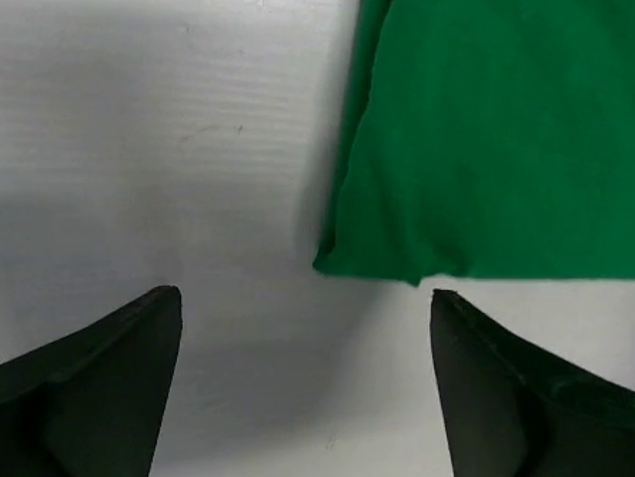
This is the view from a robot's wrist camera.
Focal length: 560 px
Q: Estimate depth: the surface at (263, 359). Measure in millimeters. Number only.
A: 173
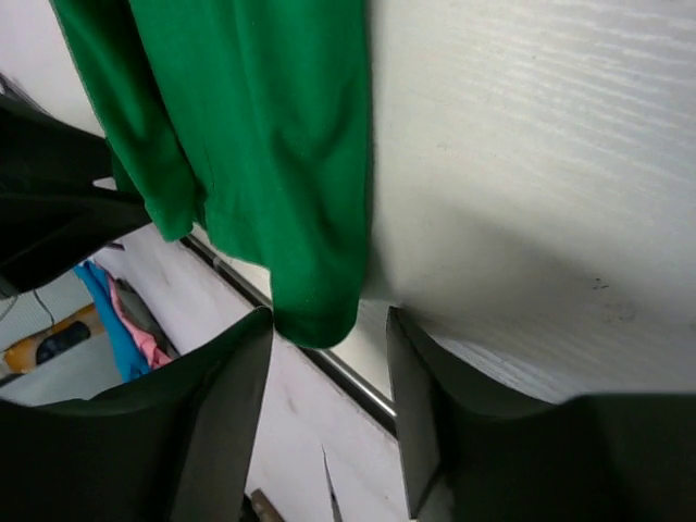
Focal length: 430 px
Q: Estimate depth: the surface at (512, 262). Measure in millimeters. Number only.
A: 99
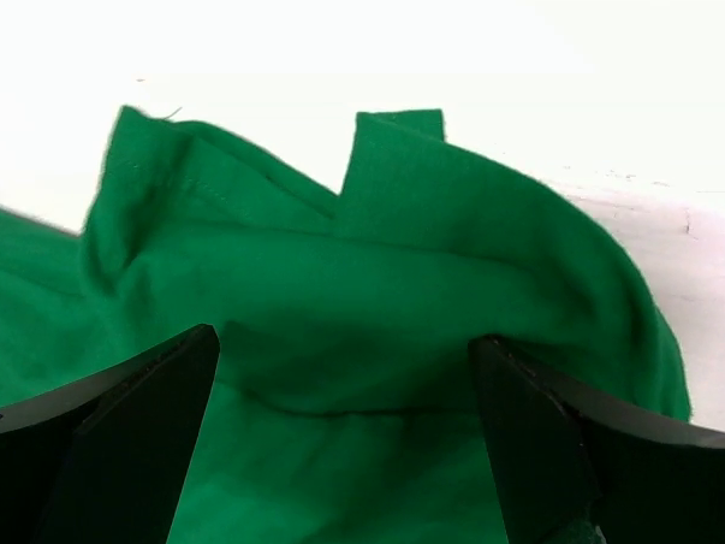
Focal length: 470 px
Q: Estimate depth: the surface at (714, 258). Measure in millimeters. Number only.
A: 145
